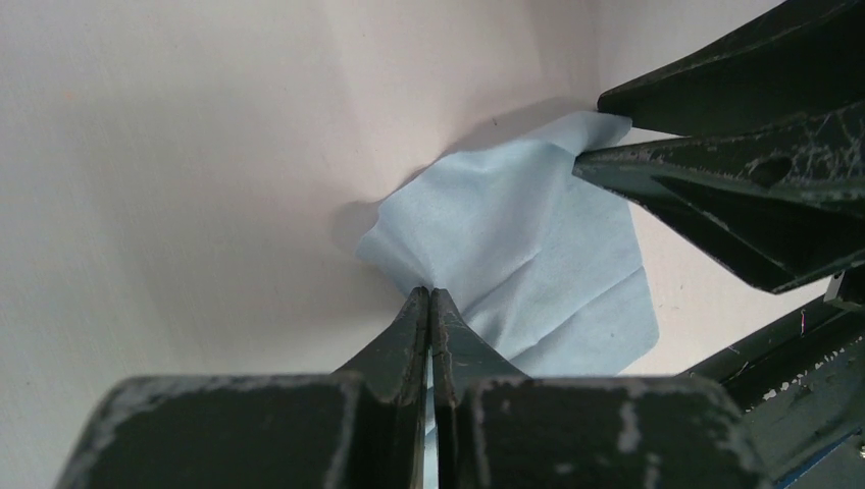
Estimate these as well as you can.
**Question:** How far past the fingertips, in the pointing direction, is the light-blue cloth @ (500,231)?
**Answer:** The axial distance from the jaws to the light-blue cloth @ (500,231) is 25 millimeters.

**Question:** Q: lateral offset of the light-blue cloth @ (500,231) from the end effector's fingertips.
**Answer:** Relative to the jaws, the side-to-side position of the light-blue cloth @ (500,231) is 26 millimeters right.

